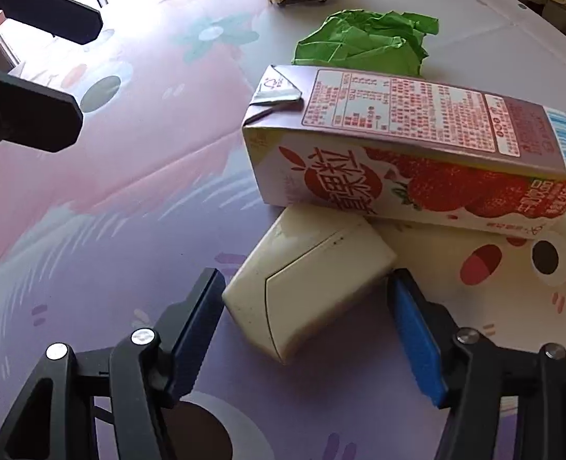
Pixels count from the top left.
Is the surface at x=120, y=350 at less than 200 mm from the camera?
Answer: Yep
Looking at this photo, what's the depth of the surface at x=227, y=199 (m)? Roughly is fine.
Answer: 0.15 m
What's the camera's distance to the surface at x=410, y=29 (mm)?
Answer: 128 mm
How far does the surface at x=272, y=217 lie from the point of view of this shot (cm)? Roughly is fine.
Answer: 14 cm
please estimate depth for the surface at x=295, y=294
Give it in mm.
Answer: 106 mm
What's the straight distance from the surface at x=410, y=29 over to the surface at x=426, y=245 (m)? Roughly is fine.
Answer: 0.11 m
